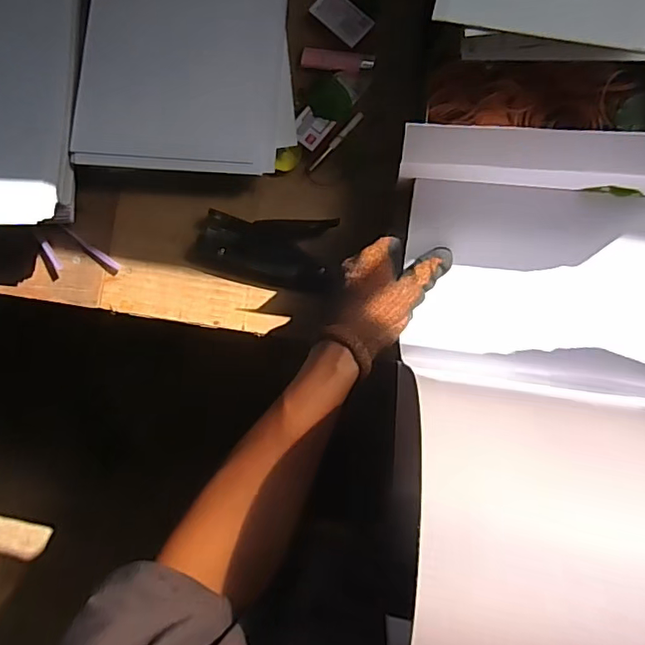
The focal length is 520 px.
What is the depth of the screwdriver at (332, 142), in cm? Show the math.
Opposite edges: (362, 113), (308, 172)
Actual size across the view ≈ 8.7 cm
Size in pixels = √((362 − 308)² + (172 − 113)²) = 80 px
Distance = focal length × actual size ÷ size in pixels = 520 × 8.7 ÷ 80 = 56.5 cm
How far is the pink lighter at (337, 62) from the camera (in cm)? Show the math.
Opposite edges: (300, 57), (374, 65)
Actual size across the view ≈ 8.1 cm
Size in pixels = √((374 − 300)² + (65 − 57)²) = 74 px
Distance = focal length × actual size ÷ size in pixels = 520 × 8.1 ÷ 74 = 56.9 cm
